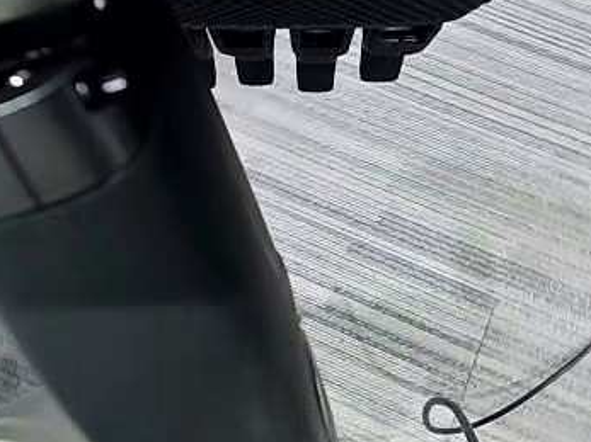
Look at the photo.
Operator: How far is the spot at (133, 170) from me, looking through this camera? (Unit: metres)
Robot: 0.06 m
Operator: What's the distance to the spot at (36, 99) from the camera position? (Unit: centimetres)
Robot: 5 cm
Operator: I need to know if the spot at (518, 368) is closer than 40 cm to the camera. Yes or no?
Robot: No
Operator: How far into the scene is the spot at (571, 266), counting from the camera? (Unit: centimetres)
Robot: 61 cm
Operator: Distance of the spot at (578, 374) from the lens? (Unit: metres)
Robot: 0.59 m
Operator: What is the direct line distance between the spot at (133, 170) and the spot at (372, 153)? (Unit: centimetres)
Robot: 60 cm
